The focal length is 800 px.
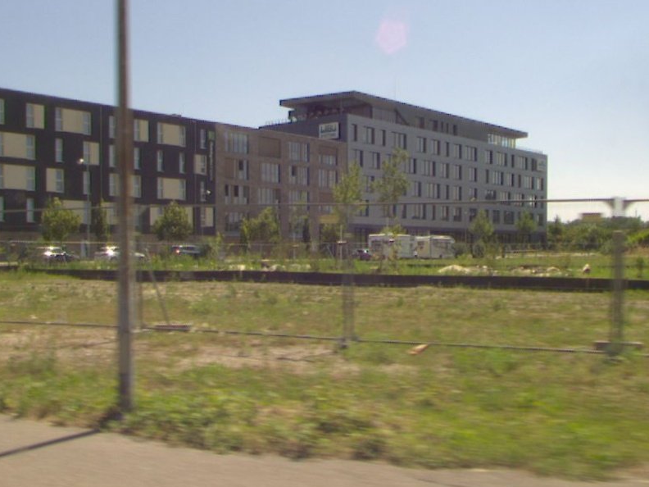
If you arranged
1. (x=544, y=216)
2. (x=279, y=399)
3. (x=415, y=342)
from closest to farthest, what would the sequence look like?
(x=279, y=399) < (x=544, y=216) < (x=415, y=342)

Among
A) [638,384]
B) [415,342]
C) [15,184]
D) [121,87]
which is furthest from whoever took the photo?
[15,184]

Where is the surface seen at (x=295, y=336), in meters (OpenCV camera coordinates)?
(-0.42, 1.29, 11.54)

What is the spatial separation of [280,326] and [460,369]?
5.92 m

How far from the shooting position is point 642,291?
2658cm

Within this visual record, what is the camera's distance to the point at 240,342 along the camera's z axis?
1170 centimetres

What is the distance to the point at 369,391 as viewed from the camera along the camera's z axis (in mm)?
7663

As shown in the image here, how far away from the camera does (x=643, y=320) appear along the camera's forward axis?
54.9 ft

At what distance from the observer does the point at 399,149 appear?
38121 millimetres

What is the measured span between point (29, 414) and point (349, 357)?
441 cm

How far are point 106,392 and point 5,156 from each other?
7687 cm

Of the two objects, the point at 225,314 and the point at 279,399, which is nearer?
the point at 279,399

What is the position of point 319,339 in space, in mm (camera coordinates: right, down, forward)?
(-65, 1377, 11899)

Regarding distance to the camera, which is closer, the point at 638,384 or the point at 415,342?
the point at 638,384

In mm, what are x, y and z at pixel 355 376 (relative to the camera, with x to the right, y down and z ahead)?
(341, 1439, 8988)

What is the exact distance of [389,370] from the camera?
9346 mm

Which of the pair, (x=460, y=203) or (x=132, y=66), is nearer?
(x=132, y=66)

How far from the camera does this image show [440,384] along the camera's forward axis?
8230 millimetres

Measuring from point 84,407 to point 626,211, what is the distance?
21.3 ft

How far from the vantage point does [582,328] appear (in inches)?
574

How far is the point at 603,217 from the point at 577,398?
355cm

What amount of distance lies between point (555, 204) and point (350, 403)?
15.3 ft

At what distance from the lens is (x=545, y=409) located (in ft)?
21.6
